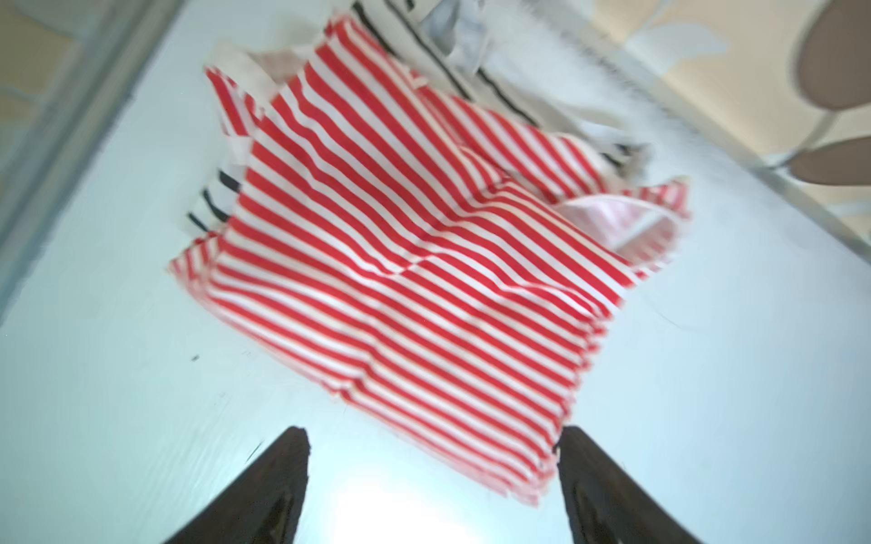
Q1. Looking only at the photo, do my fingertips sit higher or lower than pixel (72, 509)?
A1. higher

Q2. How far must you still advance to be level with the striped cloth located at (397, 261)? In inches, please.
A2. about 3.6 in

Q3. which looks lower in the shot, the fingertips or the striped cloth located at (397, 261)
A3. the fingertips

